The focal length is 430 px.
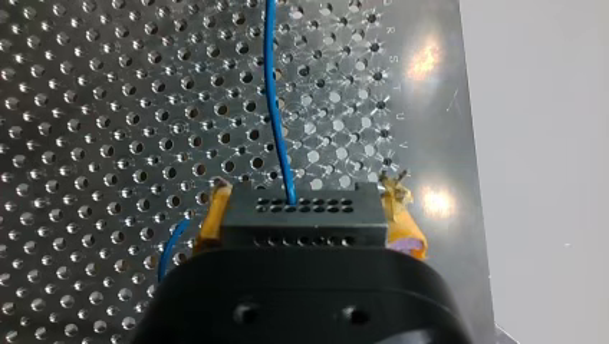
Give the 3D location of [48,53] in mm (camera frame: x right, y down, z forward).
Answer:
(-177, -89, 297)

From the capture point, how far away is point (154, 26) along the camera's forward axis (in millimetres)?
302

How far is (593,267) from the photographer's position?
0.33 m

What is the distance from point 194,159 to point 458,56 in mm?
207

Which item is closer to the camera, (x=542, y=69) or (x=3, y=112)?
(x=3, y=112)

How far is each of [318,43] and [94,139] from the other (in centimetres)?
17.1

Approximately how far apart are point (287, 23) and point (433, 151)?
139 millimetres

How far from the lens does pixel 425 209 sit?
0.32 metres

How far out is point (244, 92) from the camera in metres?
0.30

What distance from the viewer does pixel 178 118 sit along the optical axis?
300 mm

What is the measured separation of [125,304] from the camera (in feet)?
0.99

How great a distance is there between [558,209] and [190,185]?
271 mm

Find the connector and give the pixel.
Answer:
(300, 214)

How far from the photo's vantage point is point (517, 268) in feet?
1.06

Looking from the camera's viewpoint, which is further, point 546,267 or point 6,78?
point 546,267

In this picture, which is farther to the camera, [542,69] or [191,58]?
[542,69]

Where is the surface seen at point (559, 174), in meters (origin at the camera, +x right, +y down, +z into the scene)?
(0.189, -0.007, 0.325)

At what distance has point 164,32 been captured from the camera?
30.2 centimetres
